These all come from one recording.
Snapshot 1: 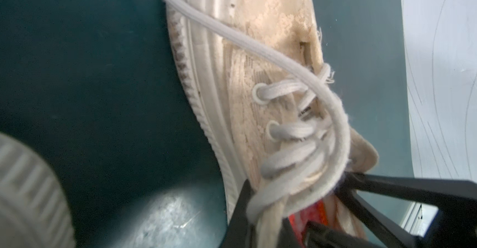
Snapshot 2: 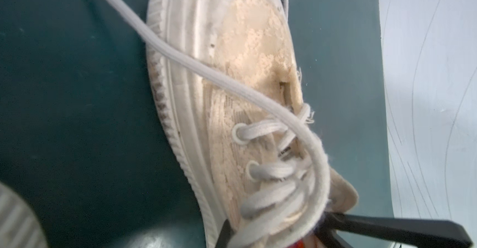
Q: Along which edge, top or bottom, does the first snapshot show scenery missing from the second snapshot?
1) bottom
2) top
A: 1)
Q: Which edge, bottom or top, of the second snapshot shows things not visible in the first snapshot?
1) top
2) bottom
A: 1)
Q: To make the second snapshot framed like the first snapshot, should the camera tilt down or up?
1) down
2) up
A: 1)
